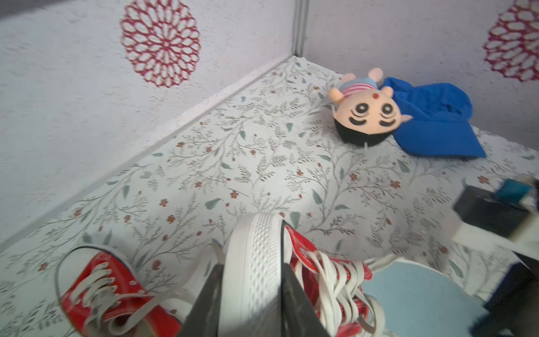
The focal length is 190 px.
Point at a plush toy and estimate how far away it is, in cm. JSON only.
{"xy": [367, 116], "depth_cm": 37.2}
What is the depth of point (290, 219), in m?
0.338
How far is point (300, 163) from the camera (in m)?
0.402
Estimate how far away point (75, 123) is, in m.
0.349
